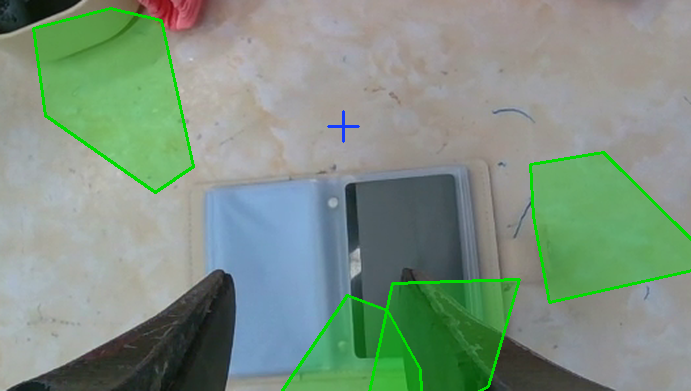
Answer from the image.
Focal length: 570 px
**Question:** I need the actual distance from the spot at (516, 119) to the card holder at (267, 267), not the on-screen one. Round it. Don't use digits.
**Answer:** Fifteen centimetres.

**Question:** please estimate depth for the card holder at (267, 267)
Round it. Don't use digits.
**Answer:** Twenty-nine centimetres.

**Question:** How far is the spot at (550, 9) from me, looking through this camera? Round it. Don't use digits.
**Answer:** Thirty centimetres.

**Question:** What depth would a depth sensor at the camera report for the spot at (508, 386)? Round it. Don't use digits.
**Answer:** Eight centimetres.

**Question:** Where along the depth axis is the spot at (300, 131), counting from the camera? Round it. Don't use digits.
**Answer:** Thirty centimetres.

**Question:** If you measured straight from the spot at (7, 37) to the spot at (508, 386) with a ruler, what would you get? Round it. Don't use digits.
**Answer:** Thirty-one centimetres.

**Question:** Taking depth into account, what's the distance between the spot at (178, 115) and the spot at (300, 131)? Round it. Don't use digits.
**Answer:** Seven centimetres.

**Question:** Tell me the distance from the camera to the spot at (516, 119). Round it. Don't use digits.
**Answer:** Twenty-nine centimetres.

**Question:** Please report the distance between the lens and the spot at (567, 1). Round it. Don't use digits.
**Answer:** Thirty centimetres.

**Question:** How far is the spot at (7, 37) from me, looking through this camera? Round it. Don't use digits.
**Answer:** Twenty-nine centimetres.

